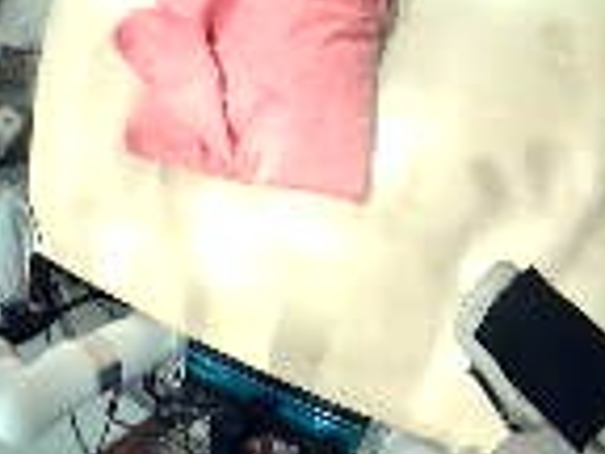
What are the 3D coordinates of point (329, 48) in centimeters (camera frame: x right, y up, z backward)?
(2.5, 15.4, -25.8)

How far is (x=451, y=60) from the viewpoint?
26.1cm

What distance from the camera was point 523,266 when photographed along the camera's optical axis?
0.825 ft

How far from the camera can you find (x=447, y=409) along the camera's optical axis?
28.5 cm

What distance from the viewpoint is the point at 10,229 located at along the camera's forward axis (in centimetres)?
101.5

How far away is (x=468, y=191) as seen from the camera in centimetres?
26.8

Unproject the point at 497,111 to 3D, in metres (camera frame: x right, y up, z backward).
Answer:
(0.171, 0.106, -0.251)

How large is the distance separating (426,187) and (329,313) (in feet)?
0.531

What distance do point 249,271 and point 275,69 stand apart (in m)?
0.219

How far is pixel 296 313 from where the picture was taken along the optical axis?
0.348 m

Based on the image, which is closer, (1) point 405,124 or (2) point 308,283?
(1) point 405,124

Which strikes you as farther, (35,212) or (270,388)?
(35,212)

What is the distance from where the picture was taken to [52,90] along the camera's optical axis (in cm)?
51.7

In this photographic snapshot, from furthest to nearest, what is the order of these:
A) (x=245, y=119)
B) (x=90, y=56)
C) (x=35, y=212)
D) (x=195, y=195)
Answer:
(x=35, y=212), (x=90, y=56), (x=195, y=195), (x=245, y=119)

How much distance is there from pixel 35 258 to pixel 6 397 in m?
1.267

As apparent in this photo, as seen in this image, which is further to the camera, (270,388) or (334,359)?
(270,388)

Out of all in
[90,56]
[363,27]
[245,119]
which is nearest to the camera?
[363,27]

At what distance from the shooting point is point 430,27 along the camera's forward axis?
0.868 feet

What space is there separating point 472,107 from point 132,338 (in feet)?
1.698

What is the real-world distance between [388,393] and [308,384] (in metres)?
0.096

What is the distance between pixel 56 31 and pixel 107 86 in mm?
291

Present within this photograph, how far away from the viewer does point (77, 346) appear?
1.159 feet

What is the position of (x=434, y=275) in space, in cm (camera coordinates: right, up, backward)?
(12.5, -4.3, -28.6)
